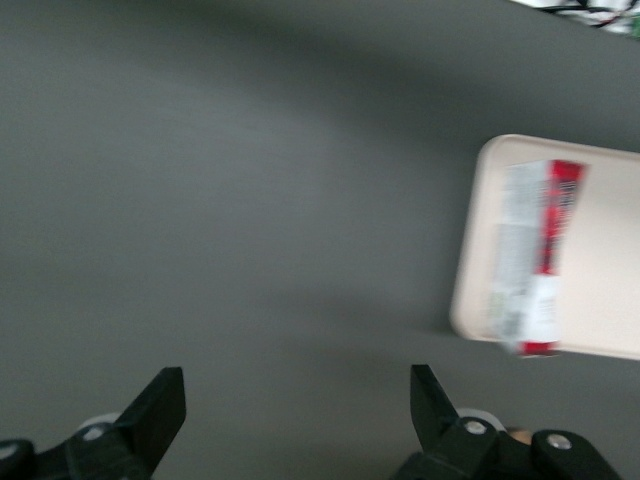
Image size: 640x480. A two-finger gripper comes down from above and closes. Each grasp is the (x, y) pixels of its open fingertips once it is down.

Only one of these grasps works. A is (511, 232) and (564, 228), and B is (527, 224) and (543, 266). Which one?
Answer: A

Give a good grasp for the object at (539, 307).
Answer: [[503, 278], [558, 276]]

